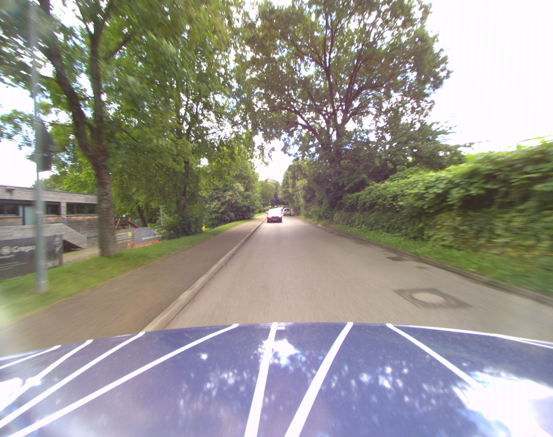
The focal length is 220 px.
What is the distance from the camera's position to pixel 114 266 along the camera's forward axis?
19.4 ft

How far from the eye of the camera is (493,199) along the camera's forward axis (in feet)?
17.1

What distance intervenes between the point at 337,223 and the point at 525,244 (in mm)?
12930

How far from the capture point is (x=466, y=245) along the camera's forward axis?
5657 mm

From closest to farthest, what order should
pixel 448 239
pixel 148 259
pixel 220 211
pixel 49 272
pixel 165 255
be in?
pixel 448 239 → pixel 148 259 → pixel 165 255 → pixel 49 272 → pixel 220 211

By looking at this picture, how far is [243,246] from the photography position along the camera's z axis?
10.5m

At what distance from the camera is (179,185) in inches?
463

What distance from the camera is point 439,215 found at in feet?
22.5

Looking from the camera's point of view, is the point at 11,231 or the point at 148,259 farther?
the point at 11,231

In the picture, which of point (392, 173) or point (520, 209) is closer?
point (520, 209)

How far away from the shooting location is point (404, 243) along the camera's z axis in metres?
7.99

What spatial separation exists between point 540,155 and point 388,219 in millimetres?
5520

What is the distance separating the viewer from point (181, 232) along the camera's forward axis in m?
13.2

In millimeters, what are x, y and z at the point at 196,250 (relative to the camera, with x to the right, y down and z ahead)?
(-3281, 1287, 9138)

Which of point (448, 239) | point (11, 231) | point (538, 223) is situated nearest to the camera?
point (538, 223)

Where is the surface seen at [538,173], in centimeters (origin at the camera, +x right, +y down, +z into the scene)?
(491, -86, 417)

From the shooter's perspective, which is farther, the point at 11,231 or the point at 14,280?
the point at 11,231

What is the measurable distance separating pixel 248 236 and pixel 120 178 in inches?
286

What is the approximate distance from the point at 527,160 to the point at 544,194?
72 centimetres

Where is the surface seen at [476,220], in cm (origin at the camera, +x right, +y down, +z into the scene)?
(488, 4, 546)

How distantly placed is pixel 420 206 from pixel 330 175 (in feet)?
31.1

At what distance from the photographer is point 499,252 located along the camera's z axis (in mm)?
4734

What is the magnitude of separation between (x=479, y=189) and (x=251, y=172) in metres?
29.9
